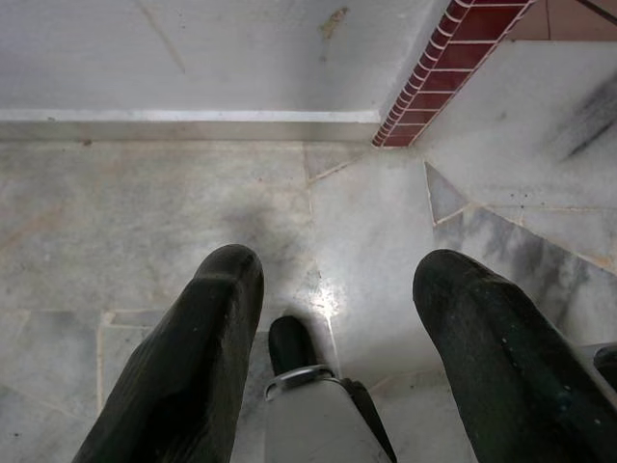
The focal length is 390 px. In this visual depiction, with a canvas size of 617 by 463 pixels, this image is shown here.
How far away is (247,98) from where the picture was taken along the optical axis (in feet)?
1.831

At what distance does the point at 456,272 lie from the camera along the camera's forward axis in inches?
3.39

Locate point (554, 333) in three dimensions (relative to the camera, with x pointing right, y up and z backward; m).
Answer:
(0.040, -0.017, -0.064)

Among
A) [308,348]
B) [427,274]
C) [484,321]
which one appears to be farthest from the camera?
[308,348]

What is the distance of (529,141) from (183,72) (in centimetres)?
61.4

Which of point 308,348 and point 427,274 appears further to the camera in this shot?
point 308,348

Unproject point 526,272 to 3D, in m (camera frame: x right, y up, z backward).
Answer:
(0.382, -0.074, -0.694)

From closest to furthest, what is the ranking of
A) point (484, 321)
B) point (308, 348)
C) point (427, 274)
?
point (484, 321) → point (427, 274) → point (308, 348)

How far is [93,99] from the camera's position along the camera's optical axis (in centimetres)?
55.4

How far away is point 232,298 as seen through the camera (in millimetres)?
72

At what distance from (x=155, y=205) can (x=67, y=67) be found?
10.32 inches

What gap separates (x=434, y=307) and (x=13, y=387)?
78.2cm

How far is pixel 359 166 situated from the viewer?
70.1 cm

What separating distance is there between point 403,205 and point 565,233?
30.3 centimetres

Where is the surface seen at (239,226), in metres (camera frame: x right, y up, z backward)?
(-0.129, 0.009, -0.682)

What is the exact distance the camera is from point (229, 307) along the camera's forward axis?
0.070 m

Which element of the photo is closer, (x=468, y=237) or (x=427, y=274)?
(x=427, y=274)

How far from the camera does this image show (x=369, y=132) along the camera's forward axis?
66.4 cm

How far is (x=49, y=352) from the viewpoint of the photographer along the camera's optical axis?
0.639m

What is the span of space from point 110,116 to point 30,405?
48.5cm

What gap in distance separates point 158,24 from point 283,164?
1.092 ft

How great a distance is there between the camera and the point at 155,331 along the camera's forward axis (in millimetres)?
65

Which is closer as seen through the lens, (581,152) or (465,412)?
(465,412)
